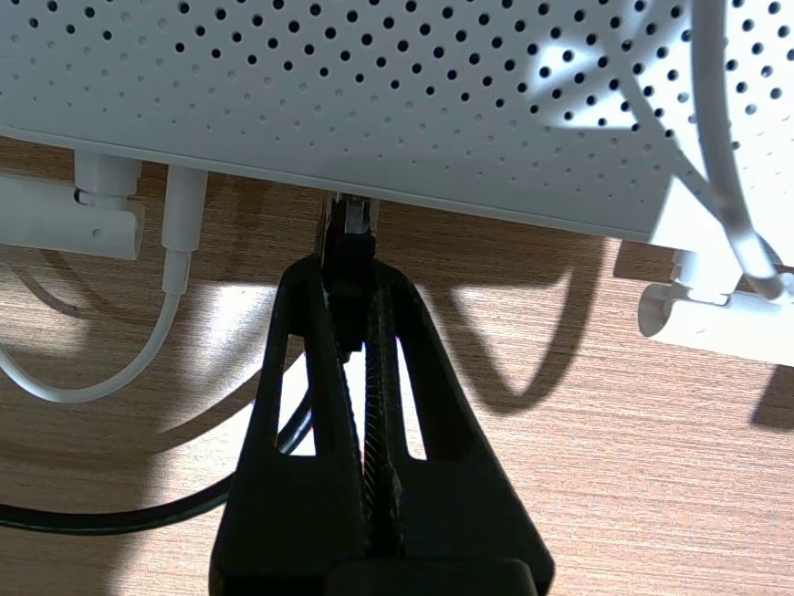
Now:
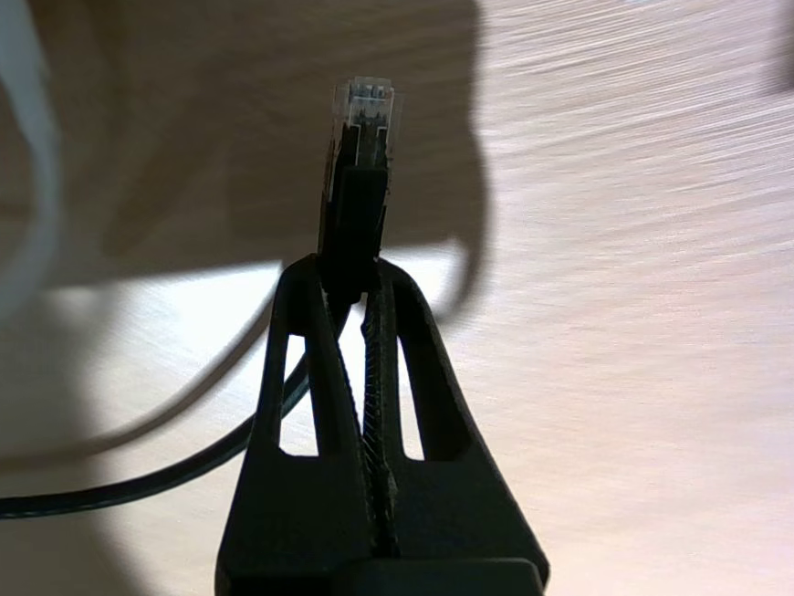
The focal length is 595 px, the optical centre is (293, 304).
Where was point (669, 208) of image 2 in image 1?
[618, 482]
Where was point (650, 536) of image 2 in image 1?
out of view
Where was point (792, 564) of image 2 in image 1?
out of view
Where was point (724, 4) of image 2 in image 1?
[695, 349]
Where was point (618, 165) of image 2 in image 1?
[586, 436]
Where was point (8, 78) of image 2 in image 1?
[168, 247]
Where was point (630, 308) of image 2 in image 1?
[566, 549]
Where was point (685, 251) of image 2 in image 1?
[623, 519]
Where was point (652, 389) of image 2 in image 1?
out of view
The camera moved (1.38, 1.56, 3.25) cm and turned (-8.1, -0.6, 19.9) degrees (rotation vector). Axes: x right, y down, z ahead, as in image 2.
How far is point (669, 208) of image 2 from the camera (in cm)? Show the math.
Match in image 1: (618, 482)
Lens distortion: small
Without the rotation = (618, 482) rotated by (8.1, 0.6, -19.9) degrees = (647, 277)
Shift in y = 277 - 208 = 69 px
Pixels from centre = 277 - 304 = -27 px
Depth = (focal length * move down - pixels from centre * move ahead) / shift = (595 * 1.56 - (-27) * 3.25) / 69 = (928.2 - (-87.75)) / 69 = 1015.95 / 69 = 14.7 cm
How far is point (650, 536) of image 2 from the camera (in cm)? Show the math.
Match in image 1: out of view, so can't triangulate
Estimated depth ~ 20.1 cm
